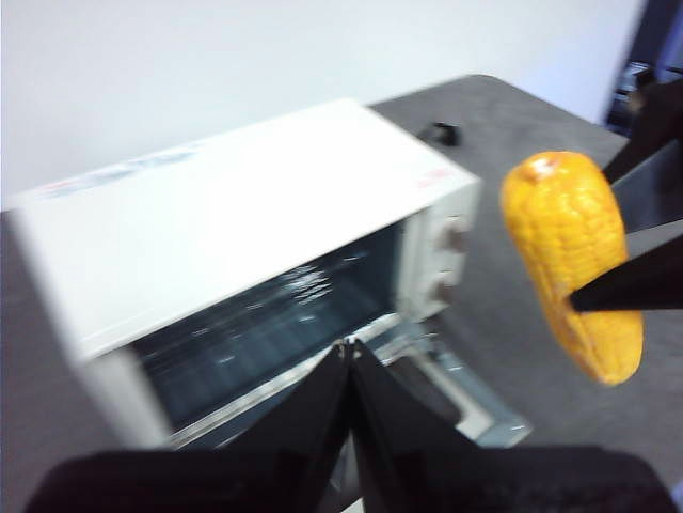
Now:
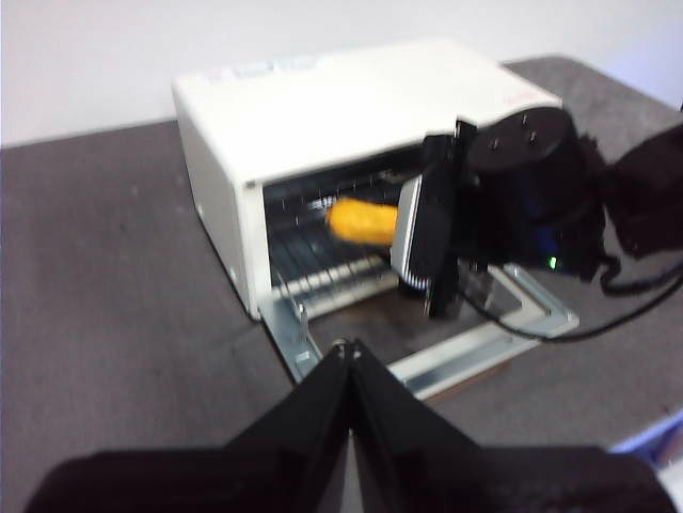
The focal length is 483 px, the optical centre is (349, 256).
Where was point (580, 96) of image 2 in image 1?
[502, 121]
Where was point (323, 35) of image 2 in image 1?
[222, 87]
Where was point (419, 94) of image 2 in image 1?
[316, 185]
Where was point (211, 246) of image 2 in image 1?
hidden
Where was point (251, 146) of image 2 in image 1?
[101, 297]
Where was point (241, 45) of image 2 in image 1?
[127, 109]
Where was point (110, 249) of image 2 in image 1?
out of view
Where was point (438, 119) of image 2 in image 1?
[336, 220]
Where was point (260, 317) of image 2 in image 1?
hidden
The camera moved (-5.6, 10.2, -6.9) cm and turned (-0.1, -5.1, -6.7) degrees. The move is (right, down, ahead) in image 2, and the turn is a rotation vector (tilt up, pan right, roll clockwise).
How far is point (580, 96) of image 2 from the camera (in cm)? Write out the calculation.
In image 1: (502, 121)
Lens distortion: small
With the camera's turn undone = (502, 121) rotated by (0.1, 5.1, 6.7) degrees = (566, 137)
Shift in y = 137 - 96 = 41 px
Pixels from centre = 137 - 256 = -119 px
Depth = (focal length × move down - pixels from centre × move ahead) / shift = (483 × 10.2 - (-119) × (-6.9)) / 41 = (4926.6 - 821.1) / 41 = 4105.5 / 41 = 100.1 cm
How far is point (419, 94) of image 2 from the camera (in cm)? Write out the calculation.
In image 1: (316, 185)
Lens distortion: small
With the camera's turn undone = (316, 185) rotated by (0.1, 5.1, 6.7) degrees = (367, 183)
Shift in y = 183 - 94 = 89 px
Pixels from centre = 183 - 256 = -73 px
Depth = (focal length × move down - pixels from centre × move ahead) / shift = (483 × 10.2 - (-73) × (-6.9)) / 89 = (4926.6 - 503.7) / 89 = 4422.9 / 89 = 49.7 cm
